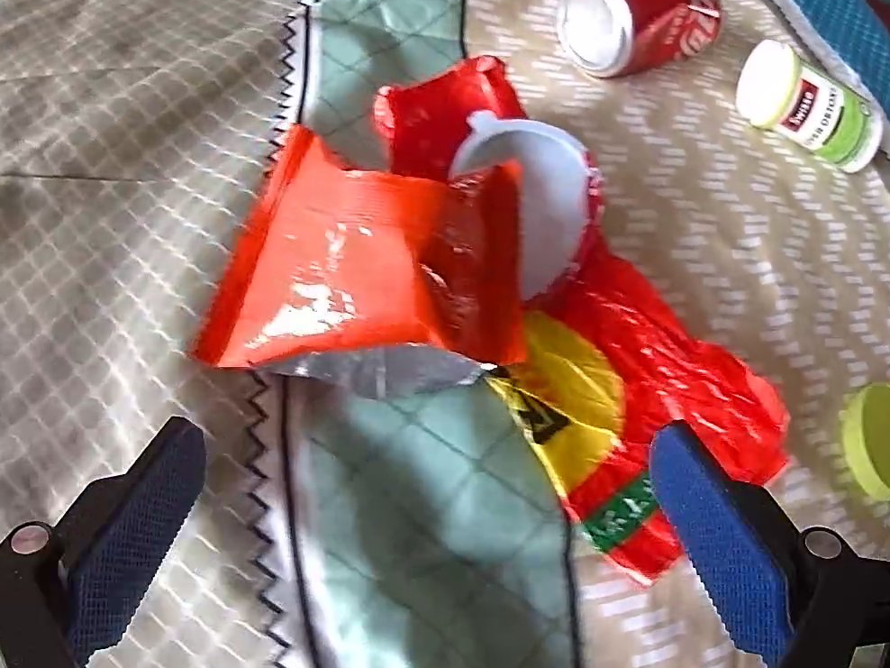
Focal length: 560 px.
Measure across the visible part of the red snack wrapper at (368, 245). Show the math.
Real size: about 8.7 cm
Opposite edges: (236, 248), (517, 243)
Apparent size = sqrt((517 - 236)^2 + (248 - 243)^2) = 281 px
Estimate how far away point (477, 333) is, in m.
0.149
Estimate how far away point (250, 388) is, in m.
0.163
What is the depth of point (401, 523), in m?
0.150
